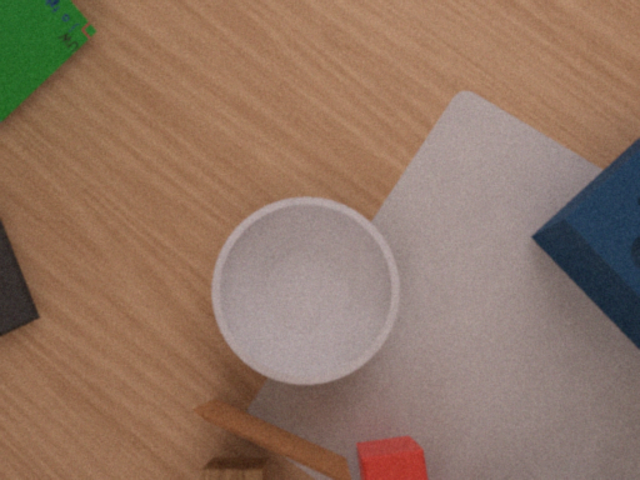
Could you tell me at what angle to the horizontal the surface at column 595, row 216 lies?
Around 0°
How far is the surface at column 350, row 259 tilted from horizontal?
Around 36°
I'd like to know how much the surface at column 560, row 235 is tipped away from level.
Around 90°
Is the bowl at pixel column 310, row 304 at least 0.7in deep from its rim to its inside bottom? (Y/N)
Y
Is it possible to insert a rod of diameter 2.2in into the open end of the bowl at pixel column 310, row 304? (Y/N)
Y
